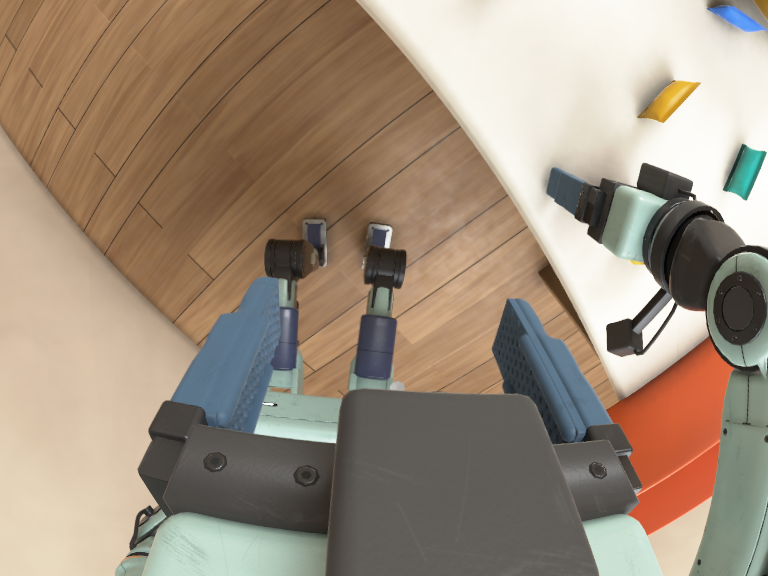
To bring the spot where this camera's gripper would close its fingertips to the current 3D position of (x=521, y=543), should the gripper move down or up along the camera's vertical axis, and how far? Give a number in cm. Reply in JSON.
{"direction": "down", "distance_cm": 1.7}

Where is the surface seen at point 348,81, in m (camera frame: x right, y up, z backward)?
(-0.098, 0.571, -0.931)

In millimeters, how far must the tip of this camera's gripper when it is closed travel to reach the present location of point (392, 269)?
582

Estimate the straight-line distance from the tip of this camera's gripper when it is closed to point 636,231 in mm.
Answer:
188

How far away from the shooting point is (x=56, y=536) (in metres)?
0.52

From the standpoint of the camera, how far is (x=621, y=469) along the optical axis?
6.6 centimetres

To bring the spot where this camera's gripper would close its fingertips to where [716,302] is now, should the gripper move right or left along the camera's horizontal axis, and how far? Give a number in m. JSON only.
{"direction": "right", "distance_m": 0.175}

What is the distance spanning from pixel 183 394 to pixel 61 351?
1.19m

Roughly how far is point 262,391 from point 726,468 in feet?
0.78

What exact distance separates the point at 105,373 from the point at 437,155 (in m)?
1.22

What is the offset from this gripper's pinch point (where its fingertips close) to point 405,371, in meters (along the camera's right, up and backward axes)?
(0.079, -0.309, -1.264)

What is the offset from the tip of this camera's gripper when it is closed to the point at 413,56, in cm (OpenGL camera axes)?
(2.3, 21.6, -12.9)

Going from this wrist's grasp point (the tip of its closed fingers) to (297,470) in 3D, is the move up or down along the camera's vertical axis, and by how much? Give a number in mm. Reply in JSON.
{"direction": "down", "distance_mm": 22}

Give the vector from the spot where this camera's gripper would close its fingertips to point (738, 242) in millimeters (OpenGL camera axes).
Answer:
(223, 41, -6)

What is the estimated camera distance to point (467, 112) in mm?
306

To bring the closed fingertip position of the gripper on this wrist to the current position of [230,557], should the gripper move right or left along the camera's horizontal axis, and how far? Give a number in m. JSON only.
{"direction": "left", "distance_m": 0.027}

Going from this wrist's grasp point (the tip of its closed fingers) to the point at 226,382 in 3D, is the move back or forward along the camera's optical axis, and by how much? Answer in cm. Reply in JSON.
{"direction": "back", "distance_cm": 6.4}

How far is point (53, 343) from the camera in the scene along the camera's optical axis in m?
0.81

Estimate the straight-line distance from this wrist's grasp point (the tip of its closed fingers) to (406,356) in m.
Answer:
1.25

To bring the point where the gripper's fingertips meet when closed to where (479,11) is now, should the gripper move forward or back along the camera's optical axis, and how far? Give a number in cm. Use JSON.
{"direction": "forward", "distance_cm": 10.2}
